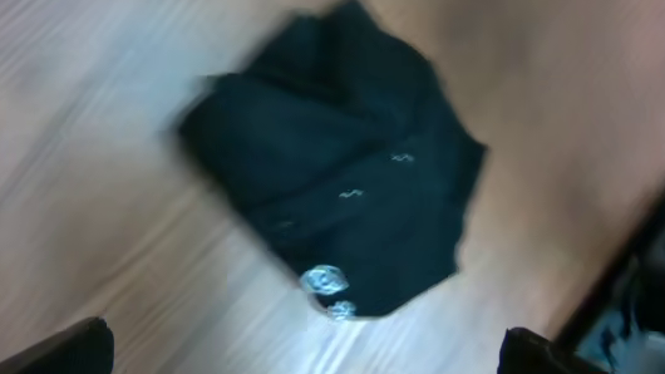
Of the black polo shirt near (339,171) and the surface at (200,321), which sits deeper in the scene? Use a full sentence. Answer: From the camera's viewpoint, the farther of the black polo shirt near (339,171) and the surface at (200,321) is the surface at (200,321).
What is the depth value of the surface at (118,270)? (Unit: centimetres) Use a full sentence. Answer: Along the camera's viewing axis, the surface at (118,270) is 26.8 cm out.
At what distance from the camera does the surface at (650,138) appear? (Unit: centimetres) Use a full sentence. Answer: The z-distance from the camera to the surface at (650,138) is 44.1 cm.
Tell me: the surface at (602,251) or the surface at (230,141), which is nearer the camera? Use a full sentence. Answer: Looking at the surface at (602,251) and the surface at (230,141), what sits nearer the lens is the surface at (230,141).
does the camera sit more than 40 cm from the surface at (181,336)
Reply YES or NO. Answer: NO
